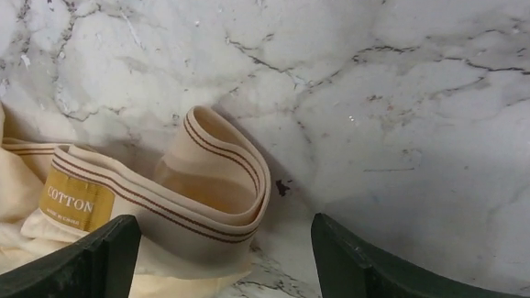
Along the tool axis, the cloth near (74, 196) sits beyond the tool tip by 2 centimeters.
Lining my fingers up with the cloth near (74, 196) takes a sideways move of 7 centimeters to the left.
